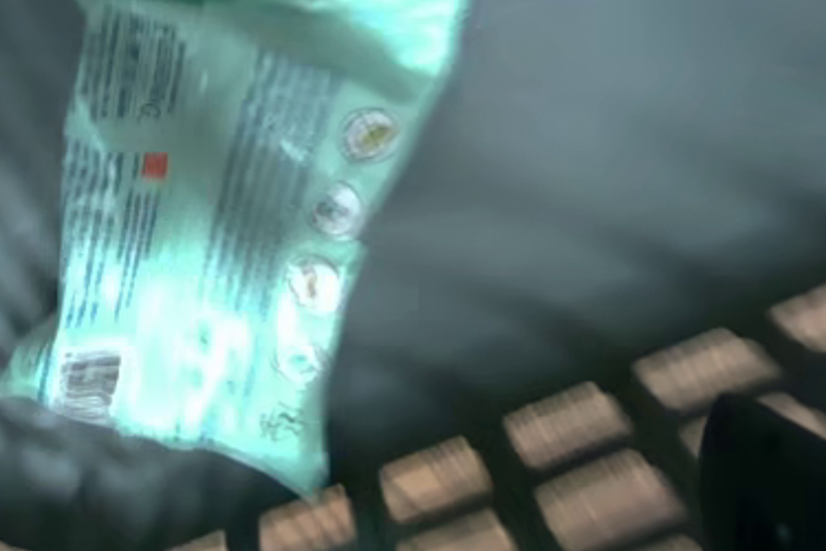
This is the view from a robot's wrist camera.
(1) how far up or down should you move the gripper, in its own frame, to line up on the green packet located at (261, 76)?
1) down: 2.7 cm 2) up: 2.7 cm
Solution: 2
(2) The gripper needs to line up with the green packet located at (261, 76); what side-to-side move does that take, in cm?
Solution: Left: 1.1 cm.
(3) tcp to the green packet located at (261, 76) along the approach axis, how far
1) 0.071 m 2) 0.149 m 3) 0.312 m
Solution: 1
